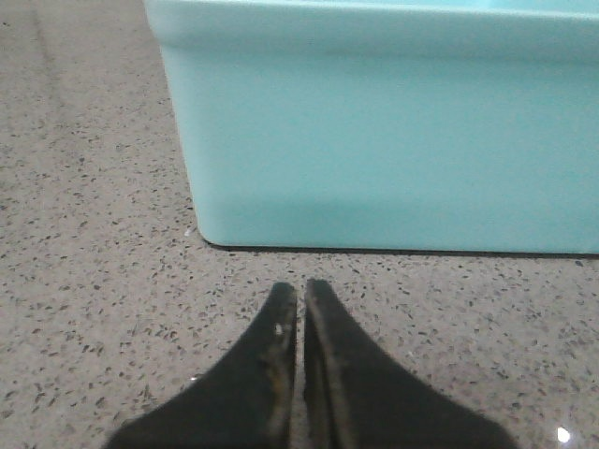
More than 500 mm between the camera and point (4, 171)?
Nope.
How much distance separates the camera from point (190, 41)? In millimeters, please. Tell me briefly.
Maybe 138 mm.
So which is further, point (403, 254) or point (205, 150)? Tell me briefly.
Point (403, 254), I'd say.
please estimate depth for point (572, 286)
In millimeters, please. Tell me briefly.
Around 191 mm.
